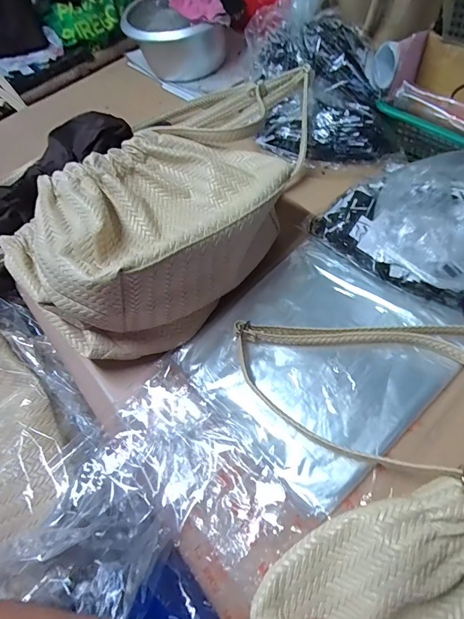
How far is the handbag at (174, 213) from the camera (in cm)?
41.7
